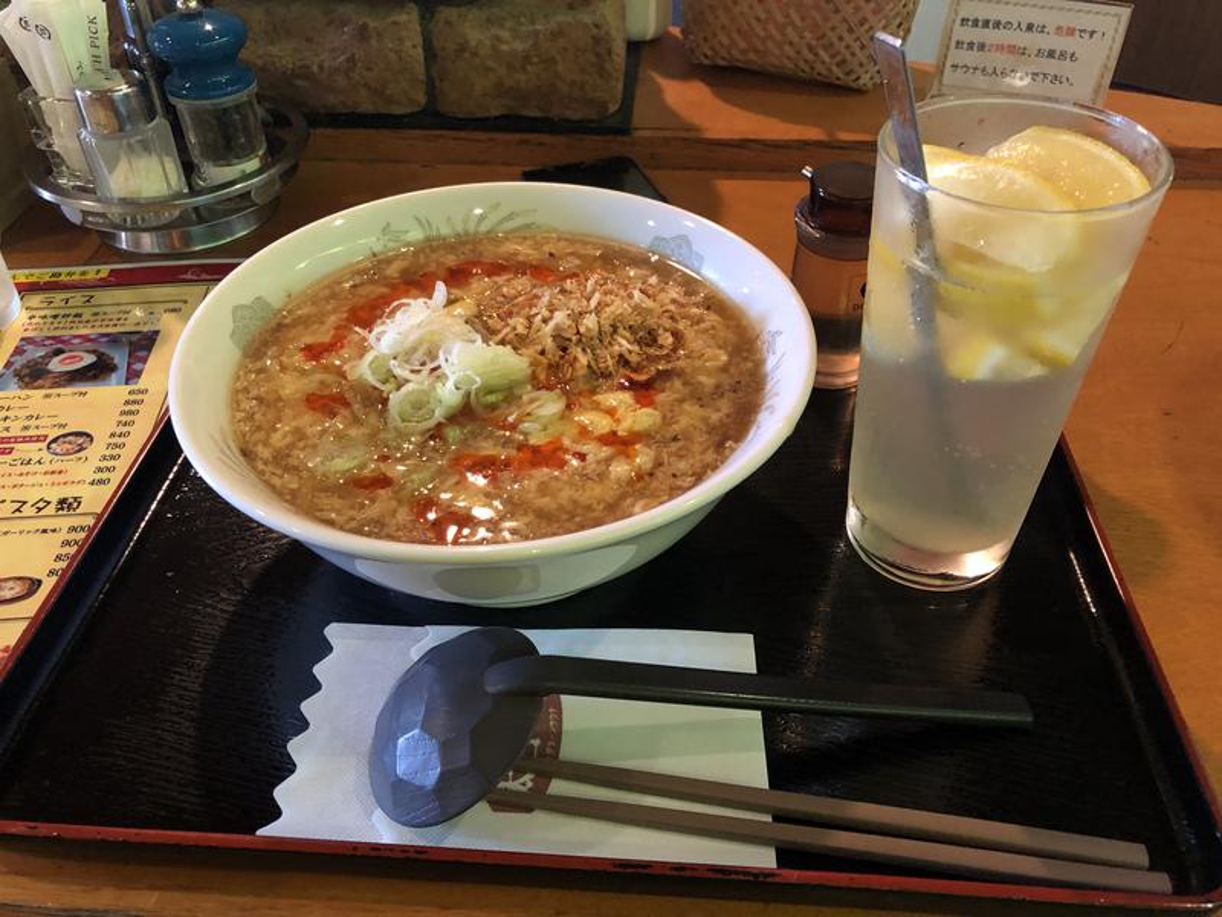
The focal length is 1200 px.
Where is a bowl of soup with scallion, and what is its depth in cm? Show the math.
Pixel: (491, 384)
Edges: (170, 407), (811, 361)
Size in pixels = √((811 − 170)² + (407 − 361)²) = 643 px
Actual size ≈ 23.0 cm
Distance = focal length × actual size / size in pixels = 1200 × 23.0 / 643 = 42.9 cm
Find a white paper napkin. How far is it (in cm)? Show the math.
Pixel: (584, 738)
Edges: (290, 748), (762, 748)
Size in pixels = 762 − 290 = 472 px
Actual size ≈ 14.0 cm
Distance = focal length × actual size / size in pixels = 1200 × 14.0 / 472 = 35.6 cm
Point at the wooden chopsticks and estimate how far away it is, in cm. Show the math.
Pixel: (872, 818)
Edges: (497, 790), (1166, 878)
Size in pixels = √((1166 − 497)² + (878 − 790)²) = 675 px
Actual size ≈ 18.5 cm
Distance = focal length × actual size / size in pixels = 1200 × 18.5 / 675 = 32.9 cm
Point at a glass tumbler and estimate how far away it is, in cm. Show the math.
Pixel: (979, 340)
Edges: (906, 583), (1053, 101)
Size in pixels = √((1053 − 906)² + (583 − 101)²) = 504 px
Actual size ≈ 15.4 cm
Distance = focal length × actual size / size in pixels = 1200 × 15.4 / 504 = 36.7 cm
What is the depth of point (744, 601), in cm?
40.3
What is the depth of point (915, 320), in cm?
36.6
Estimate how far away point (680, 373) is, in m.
0.44
